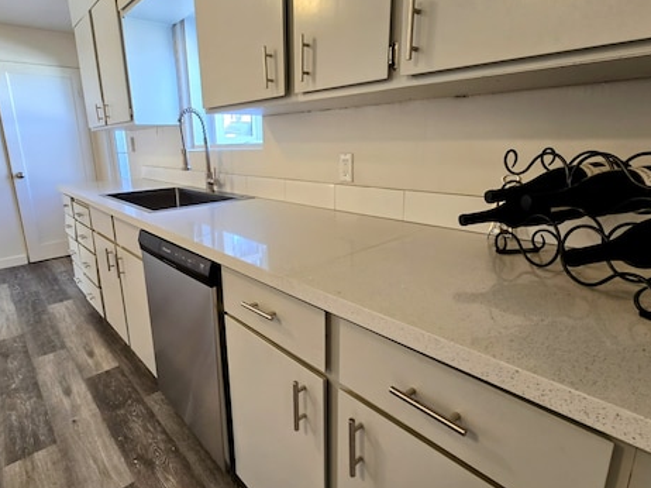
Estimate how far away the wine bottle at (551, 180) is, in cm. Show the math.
Edge pixels: (483, 198), (604, 168)
True size: about 27.0 cm
Size in pixels = sqrt((604 - 483)^2 + (198 - 168)^2) = 125 px
Focal length: about 360 px
Distance from the camera = focal length * true size / size in pixels = 360 * 27.0 / 125 = 77.8 cm
